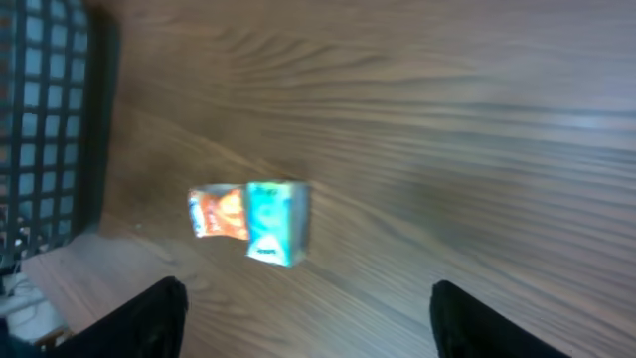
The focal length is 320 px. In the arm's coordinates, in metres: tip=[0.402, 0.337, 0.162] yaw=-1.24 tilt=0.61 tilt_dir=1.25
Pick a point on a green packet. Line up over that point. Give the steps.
Green packet: pixel (276, 205)
Spot straight below the gripper: (427, 209)
Offset right in the picture ≈ -0.120 m
Offset up in the picture ≈ -0.002 m
Picture right, in the arm's axes = (cos(yaw), sin(yaw)) = (cos(-1.24), sin(-1.24)) = (0.325, -0.946)
Picture up, in the arm's axes = (-sin(yaw), cos(yaw)) = (0.946, 0.325)
Move = offset right × picture right + offset up × picture up = -0.120 × (0.325, -0.946) + (-0.002) × (0.946, 0.325) = (-0.041, 0.113) m
Goal = tip + move = (0.402, 0.337) + (-0.041, 0.113) = (0.361, 0.450) m
Length of the move = √((-0.041)² + 0.113²) = 0.120 m
Lined up before moving (within 0.02 m)? 0.120 ≥ 0.02, so no
